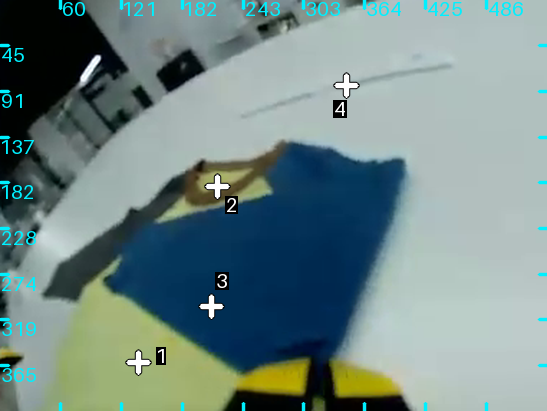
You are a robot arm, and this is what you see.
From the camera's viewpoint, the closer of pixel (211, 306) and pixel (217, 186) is pixel (211, 306).
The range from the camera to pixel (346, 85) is 33 cm.
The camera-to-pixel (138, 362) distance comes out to 19 cm.
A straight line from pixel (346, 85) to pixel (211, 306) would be 28 cm long.
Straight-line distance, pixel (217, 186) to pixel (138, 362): 18 cm.
